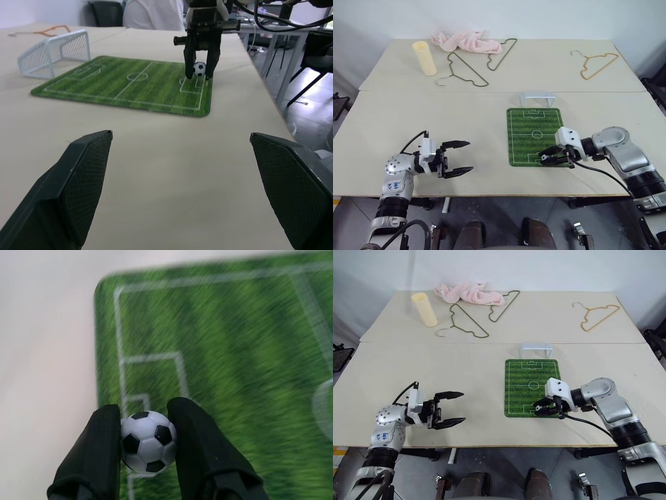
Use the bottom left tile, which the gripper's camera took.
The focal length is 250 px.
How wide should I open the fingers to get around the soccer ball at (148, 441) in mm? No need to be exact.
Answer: Approximately 18 millimeters.
